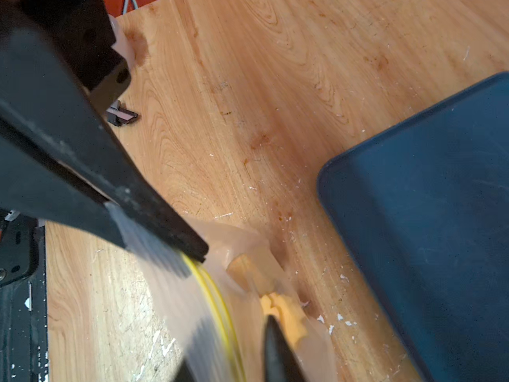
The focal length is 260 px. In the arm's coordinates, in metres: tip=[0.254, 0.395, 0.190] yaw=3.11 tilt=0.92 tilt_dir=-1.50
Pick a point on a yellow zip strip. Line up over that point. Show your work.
Yellow zip strip: at (219, 318)
Where the gripper would land: (240, 331)
Offset right in the picture ≈ -0.005 m
Offset up in the picture ≈ 0.004 m
Picture right, in the arm's axes = (cos(yaw), sin(yaw)) = (cos(3.11), sin(3.11)) = (-1.000, 0.032)
Picture up, in the arm's axes = (-sin(yaw), cos(yaw)) = (-0.032, -1.000)
Move = offset right · picture right + offset up · picture up = -0.005 · (-1.000, 0.032) + 0.004 · (-0.032, -1.000) = (0.005, -0.004) m
New position = tip + move = (0.254, 0.395) + (0.005, -0.004) = (0.259, 0.391) m
Distance to move = √(0.005² + (-0.004)²) = 0.006 m
Lined up already (within 0.02 m)? 0.006 < 0.02, so yes
